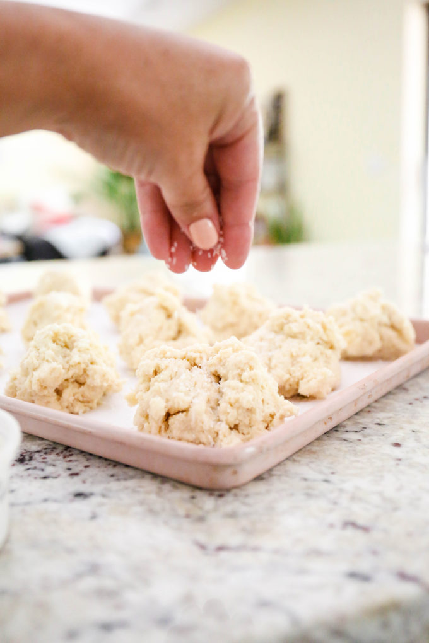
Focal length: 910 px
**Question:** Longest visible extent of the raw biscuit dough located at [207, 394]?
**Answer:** 7.5 centimetres

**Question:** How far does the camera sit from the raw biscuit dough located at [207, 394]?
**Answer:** 40.7 centimetres

